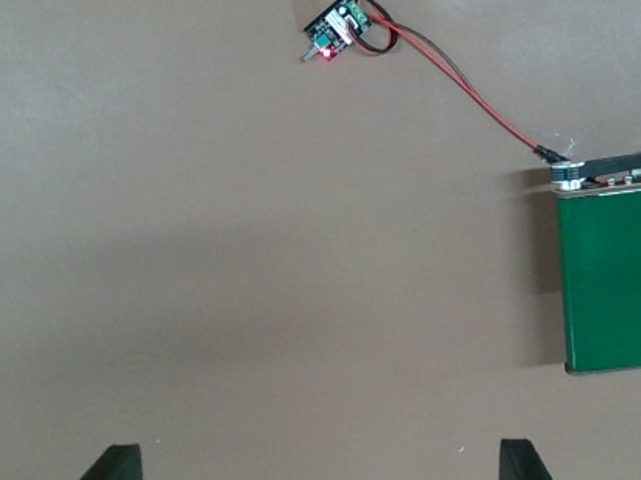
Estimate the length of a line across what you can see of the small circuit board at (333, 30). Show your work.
Actual size ≈ 6.5 cm
Edges: (302, 57), (360, 8)
Size in pixels = sqrt((360 - 302)^2 + (57 - 8)^2) = 76 px
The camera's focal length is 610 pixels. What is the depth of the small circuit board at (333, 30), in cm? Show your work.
Depth = focal length * actual size / size in pixels = 610 * 6.5 / 76 = 52.2 cm
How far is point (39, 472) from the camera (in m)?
0.614
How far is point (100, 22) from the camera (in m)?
0.528
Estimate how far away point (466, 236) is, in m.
0.558
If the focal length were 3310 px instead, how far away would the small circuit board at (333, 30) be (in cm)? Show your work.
Depth = focal length * actual size / size in pixels = 3310 * 6.5 / 76 = 283.1 cm
